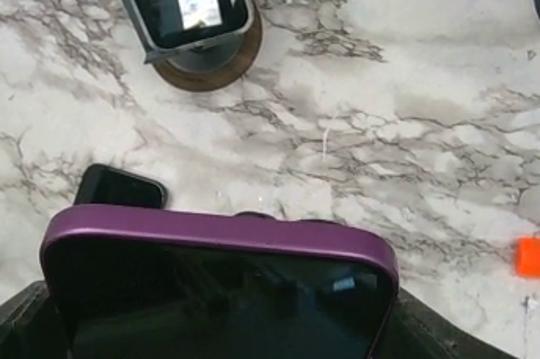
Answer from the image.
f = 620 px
If a scanner read this picture from top to bottom, which of the black phone at (107, 185) or the purple phone at (223, 331) would get scanned first?
Answer:
the black phone
Would pulling the black phone at (107, 185) toward the purple phone at (223, 331) mean dragging it to the right in the image?
Answer:
yes
To slide the purple phone at (223, 331) toward the black phone at (107, 185), which way should I push it, right or left, from the camera's view?
Answer:
left
Viewing this photo on a small screen that starts at the top and scrolls down, which of the purple phone at (223, 331) or the black phone at (107, 185) comes into view first?
Answer:
the black phone
